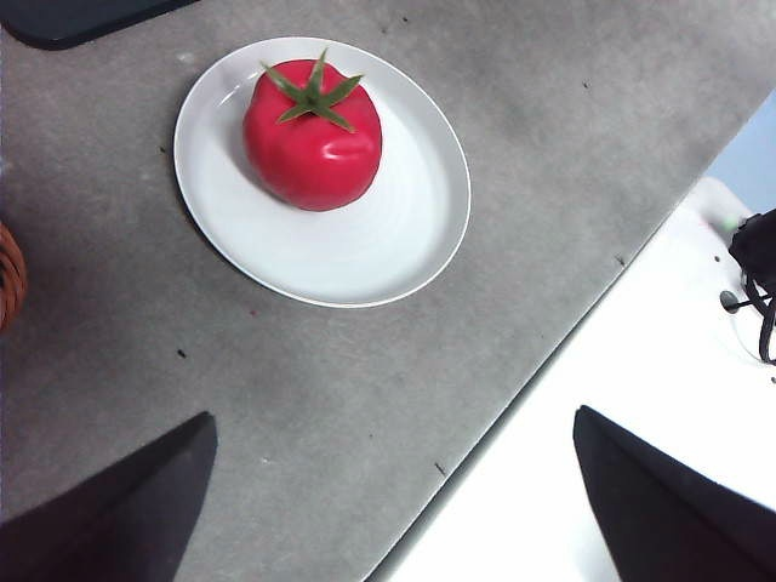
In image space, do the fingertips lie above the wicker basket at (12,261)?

No.

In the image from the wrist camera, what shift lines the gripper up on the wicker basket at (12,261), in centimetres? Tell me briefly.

15.7 cm left and 0.4 cm up.

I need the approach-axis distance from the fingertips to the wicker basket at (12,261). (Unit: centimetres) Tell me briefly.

Looks like 10.9 cm.

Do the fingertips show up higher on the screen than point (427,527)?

Yes.

